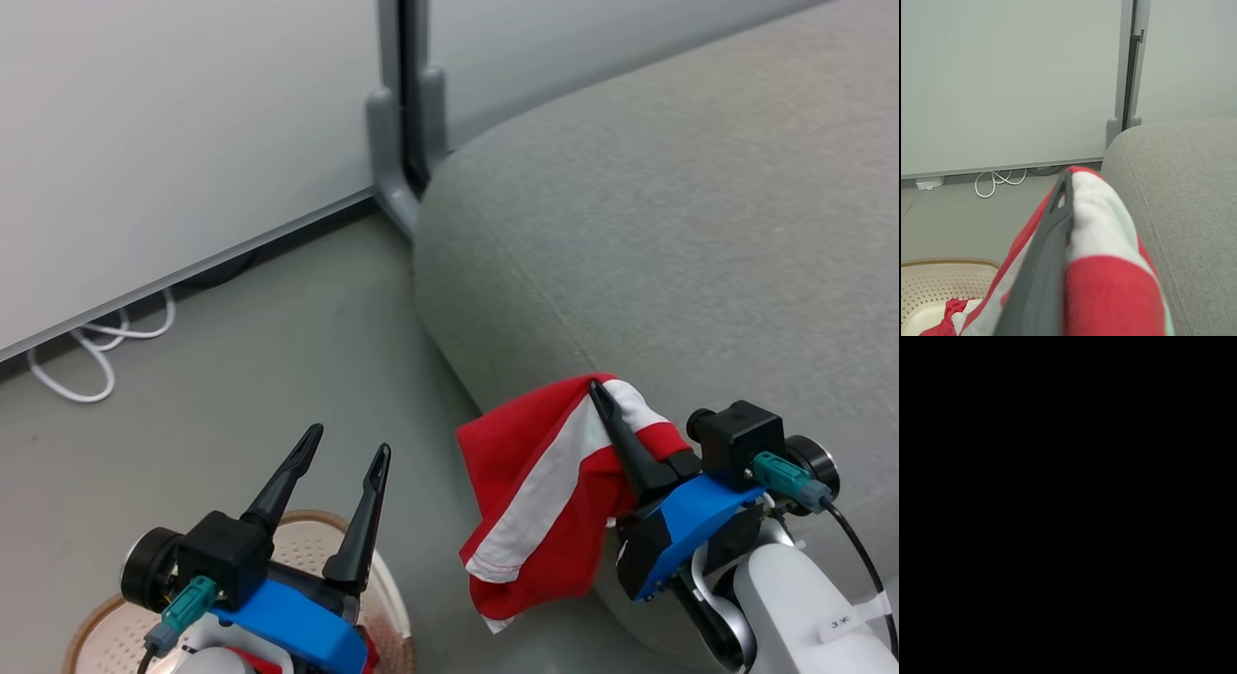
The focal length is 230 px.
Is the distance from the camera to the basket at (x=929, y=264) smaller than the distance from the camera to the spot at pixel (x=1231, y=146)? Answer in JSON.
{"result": false}
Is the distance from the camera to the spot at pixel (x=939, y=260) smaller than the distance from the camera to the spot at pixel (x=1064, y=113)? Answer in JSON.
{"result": true}
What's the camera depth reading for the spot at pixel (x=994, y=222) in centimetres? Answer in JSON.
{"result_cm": 74.5}
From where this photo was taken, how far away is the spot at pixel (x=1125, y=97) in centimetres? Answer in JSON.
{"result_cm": 73.9}
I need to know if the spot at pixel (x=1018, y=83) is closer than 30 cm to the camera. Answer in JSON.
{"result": false}
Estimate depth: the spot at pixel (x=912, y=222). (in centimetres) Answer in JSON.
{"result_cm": 76.2}
